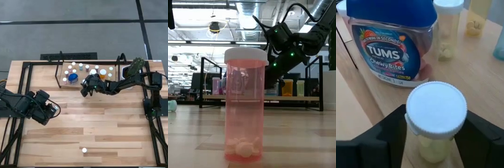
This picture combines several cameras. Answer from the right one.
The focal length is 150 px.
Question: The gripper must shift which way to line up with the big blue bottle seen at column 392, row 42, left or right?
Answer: Should be left.

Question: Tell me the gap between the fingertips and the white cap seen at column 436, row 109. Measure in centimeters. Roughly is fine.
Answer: It measures 4 cm.

